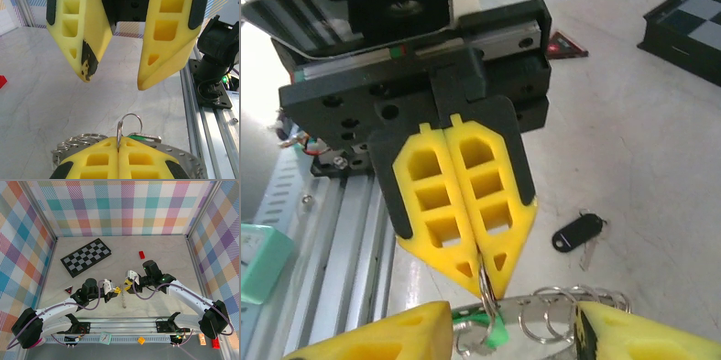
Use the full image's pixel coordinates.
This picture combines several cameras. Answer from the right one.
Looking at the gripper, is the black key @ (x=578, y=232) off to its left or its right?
right
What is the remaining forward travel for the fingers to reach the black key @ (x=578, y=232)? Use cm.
19.5 centimetres
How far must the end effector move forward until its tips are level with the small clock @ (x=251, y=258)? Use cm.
17.3 centimetres
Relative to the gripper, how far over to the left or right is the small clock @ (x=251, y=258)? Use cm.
left: 21.8 centimetres
